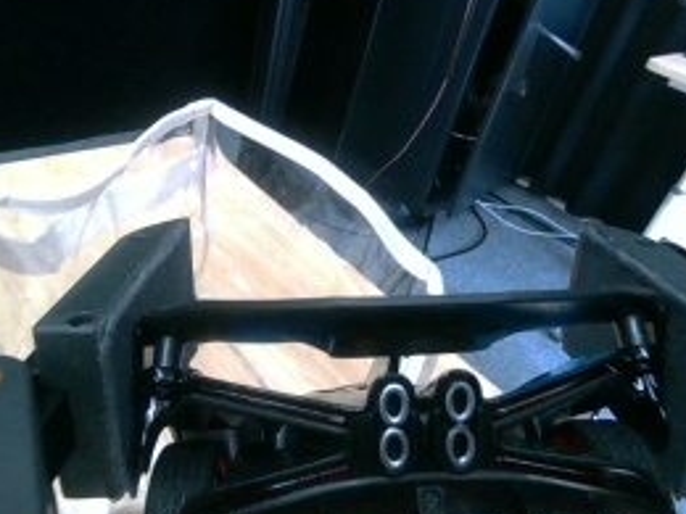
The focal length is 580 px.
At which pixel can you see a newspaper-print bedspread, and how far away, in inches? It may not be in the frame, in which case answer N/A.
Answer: N/A
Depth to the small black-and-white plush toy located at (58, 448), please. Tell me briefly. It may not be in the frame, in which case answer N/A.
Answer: N/A
